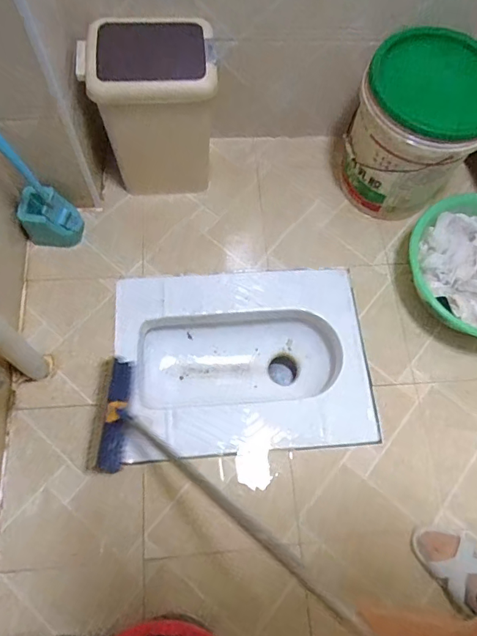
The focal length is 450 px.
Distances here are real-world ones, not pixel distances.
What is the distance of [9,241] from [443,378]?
1.025 meters

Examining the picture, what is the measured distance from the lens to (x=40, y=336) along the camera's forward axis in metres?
1.011

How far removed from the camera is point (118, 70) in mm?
882

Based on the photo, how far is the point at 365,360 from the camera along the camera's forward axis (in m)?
1.029

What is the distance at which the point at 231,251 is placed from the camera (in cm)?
111.2

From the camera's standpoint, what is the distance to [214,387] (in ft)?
3.663

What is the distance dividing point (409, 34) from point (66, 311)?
0.925 metres

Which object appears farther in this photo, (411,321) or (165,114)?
(411,321)

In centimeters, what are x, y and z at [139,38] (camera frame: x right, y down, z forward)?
(-18.7, -52.5, 85.4)

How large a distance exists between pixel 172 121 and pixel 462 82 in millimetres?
605

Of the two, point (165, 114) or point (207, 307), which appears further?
point (207, 307)

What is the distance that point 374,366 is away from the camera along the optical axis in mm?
1026

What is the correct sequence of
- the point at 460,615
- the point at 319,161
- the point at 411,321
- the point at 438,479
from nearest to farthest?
the point at 460,615, the point at 438,479, the point at 411,321, the point at 319,161

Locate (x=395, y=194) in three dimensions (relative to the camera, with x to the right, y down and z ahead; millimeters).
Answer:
(362, -285, 1045)

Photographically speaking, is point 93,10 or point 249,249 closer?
point 93,10

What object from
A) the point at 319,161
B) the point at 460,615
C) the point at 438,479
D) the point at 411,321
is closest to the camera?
the point at 460,615

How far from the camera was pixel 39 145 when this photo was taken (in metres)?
0.937

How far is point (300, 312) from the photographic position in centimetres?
107.3

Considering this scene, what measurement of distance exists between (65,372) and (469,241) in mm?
972

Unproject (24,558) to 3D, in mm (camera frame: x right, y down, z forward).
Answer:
(-400, 448, 847)

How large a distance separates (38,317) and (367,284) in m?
0.768

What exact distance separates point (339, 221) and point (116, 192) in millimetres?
574

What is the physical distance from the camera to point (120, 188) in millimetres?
1148
